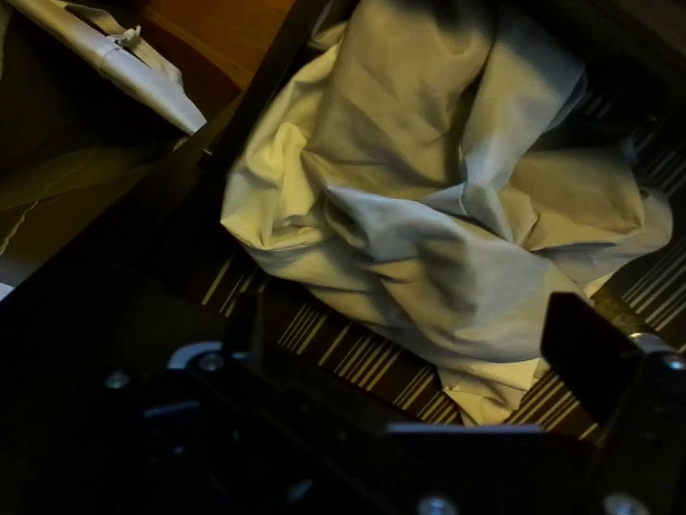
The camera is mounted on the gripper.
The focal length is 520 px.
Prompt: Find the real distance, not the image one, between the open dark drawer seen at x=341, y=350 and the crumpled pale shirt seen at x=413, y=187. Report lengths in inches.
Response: 8.9 inches.

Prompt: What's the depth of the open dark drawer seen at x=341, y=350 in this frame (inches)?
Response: 19.7 inches.

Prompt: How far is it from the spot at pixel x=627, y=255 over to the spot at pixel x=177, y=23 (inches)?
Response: 41.8 inches.

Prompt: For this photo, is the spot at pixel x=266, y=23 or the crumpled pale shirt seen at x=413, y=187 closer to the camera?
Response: The crumpled pale shirt seen at x=413, y=187.

